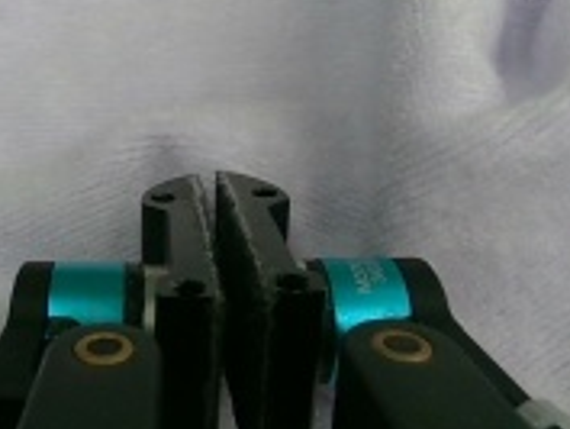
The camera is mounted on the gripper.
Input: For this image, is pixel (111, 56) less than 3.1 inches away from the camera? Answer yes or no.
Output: No.
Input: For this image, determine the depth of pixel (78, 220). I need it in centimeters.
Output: Depth: 15.0 centimeters.
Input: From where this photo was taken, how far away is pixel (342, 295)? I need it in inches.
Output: Maybe 3.5 inches.
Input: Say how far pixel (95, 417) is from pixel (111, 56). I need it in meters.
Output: Somewhere around 0.129 meters.
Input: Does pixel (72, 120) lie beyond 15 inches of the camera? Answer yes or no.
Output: No.
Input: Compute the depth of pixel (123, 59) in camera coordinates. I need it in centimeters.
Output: Approximately 17.3 centimeters.
